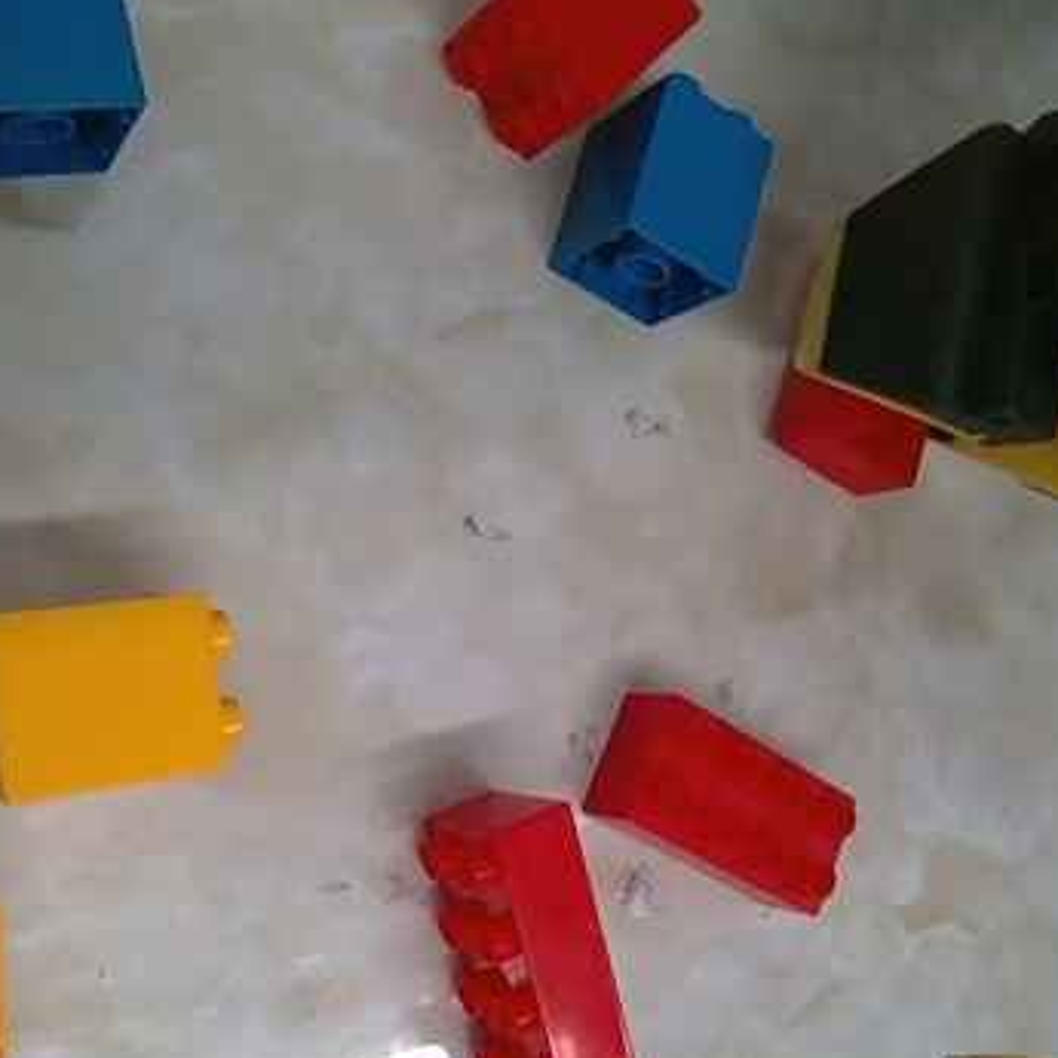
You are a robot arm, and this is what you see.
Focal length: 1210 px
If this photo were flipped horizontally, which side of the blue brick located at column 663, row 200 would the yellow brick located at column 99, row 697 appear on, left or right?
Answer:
right
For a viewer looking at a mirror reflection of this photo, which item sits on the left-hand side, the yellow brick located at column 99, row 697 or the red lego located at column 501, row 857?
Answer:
the red lego
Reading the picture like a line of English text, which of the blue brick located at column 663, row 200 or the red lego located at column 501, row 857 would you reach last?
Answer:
the blue brick
